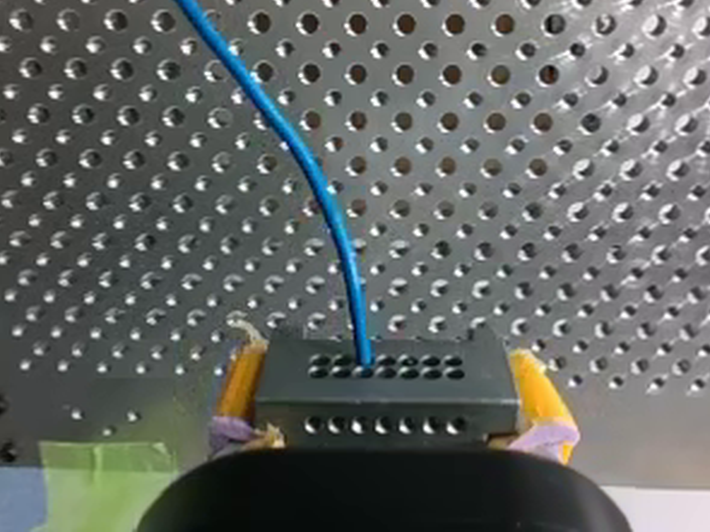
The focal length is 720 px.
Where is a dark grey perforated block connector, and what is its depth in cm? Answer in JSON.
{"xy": [434, 398], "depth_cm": 11.4}
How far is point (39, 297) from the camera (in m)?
0.359
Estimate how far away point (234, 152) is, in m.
0.323
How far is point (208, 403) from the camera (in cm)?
38.1
